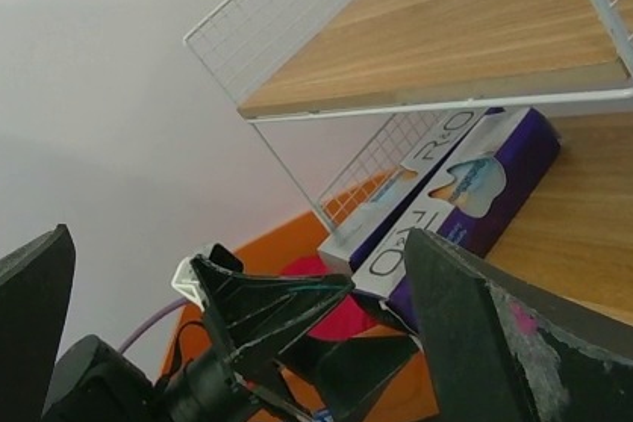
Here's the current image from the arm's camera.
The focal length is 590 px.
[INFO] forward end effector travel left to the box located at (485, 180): 0.172 m
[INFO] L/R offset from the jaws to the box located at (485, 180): right: 0.169 m
